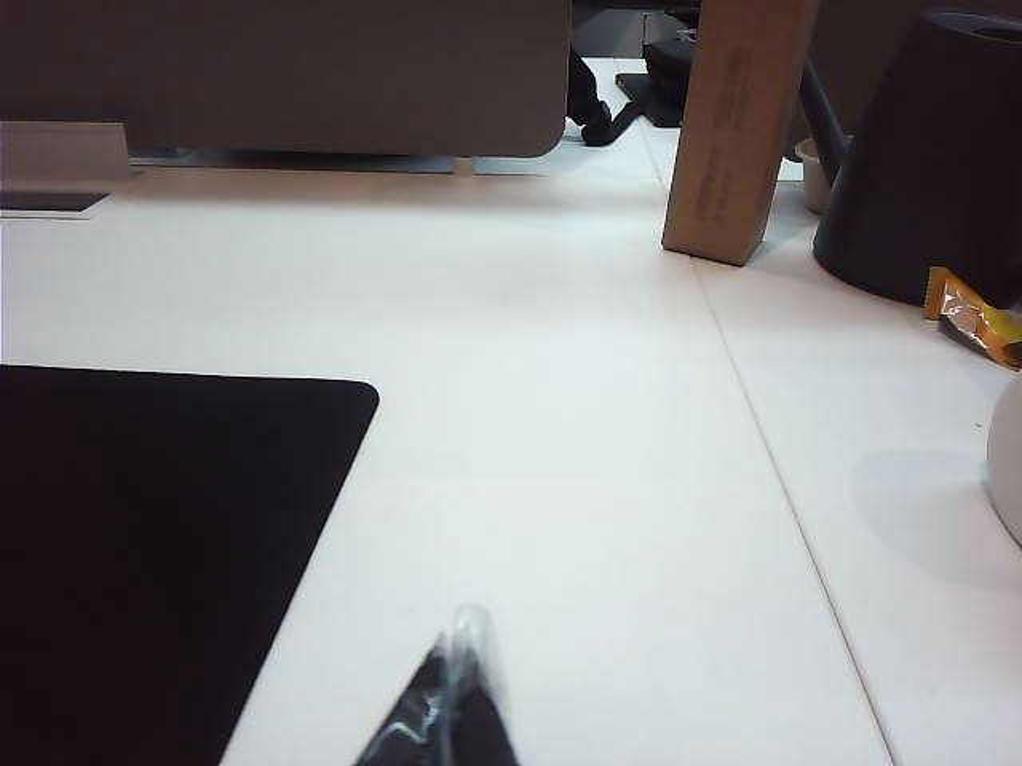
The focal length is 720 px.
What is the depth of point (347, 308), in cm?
48.8
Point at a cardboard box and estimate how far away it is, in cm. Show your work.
Pixel: (754, 40)
Opposite edges: (684, 112), (785, 134)
Span in pixels = sqrt((785 - 684)**2 + (134 - 112)**2) = 103 px
Physical span ~ 7.2 cm
Distance from the camera = focal length * physical span / span in pixels = 720 * 7.2 / 103 = 50.3 cm
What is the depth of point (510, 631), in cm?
26.9
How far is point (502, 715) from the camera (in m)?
0.239
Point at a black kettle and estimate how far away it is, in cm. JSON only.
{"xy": [928, 187], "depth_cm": 47.8}
